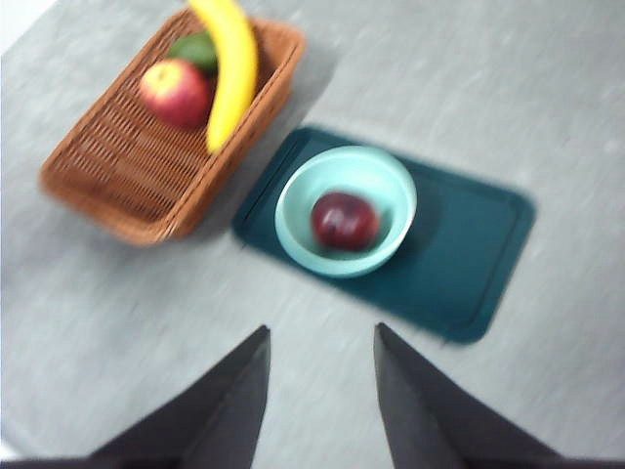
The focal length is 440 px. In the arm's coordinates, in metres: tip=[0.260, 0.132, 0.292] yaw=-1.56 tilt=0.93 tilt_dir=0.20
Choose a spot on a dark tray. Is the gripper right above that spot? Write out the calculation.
Dark tray: at (470, 254)
Spot straight below the gripper: (400, 441)
Error right in the picture: about 0.077 m
Error up in the picture: about 0.151 m
Picture right, in the arm's axes = (cos(yaw), sin(yaw)) = (cos(-1.56), sin(-1.56)) = (0.011, -1.000)
Picture up, in the arm's axes = (-sin(yaw), cos(yaw)) = (1.000, 0.011)
Move = error right * picture right + error up * picture up = 0.077 * (0.011, -1.000) + 0.151 * (1.000, 0.011) = (0.152, -0.075) m
Target = tip + move = (0.260, 0.132) + (0.152, -0.075) = (0.412, 0.057) m
Distance to move = sqrt(0.152^2 + (-0.075)^2) = 0.169 m
Lined up (within 0.02 m)? 0.169 >= 0.02, so no
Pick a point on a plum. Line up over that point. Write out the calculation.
Plum: at (344, 221)
Spot straight below the gripper: (400, 441)
Error right in the picture: about -0.028 m
Error up in the picture: about 0.164 m
Picture right, in the arm's axes = (cos(yaw), sin(yaw)) = (cos(-1.56), sin(-1.56)) = (0.011, -1.000)
Picture up, in the arm's axes = (-sin(yaw), cos(yaw)) = (1.000, 0.011)
Move = error right * picture right + error up * picture up = -0.028 * (0.011, -1.000) + 0.164 * (1.000, 0.011) = (0.164, 0.030) m
Target = tip + move = (0.260, 0.132) + (0.164, 0.030) = (0.424, 0.162) m
Distance to move = sqrt(0.164^2 + 0.030^2) = 0.167 m
Lined up before moving (within 0.02 m)? 0.167 >= 0.02, so no
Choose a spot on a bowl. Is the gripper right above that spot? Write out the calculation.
Bowl: at (293, 210)
Spot straight below the gripper: (400, 441)
Error right in the picture: about -0.078 m
Error up in the picture: about 0.191 m
Picture right, in the arm's axes = (cos(yaw), sin(yaw)) = (cos(-1.56), sin(-1.56)) = (0.011, -1.000)
Picture up, in the arm's axes = (-sin(yaw), cos(yaw)) = (1.000, 0.011)
Move = error right * picture right + error up * picture up = -0.078 * (0.011, -1.000) + 0.191 * (1.000, 0.011) = (0.190, 0.080) m
Target = tip + move = (0.260, 0.132) + (0.190, 0.080) = (0.450, 0.212) m
Distance to move = sqrt(0.190^2 + 0.080^2) = 0.206 m
Lined up (within 0.02 m)? 0.206 >= 0.02, so no
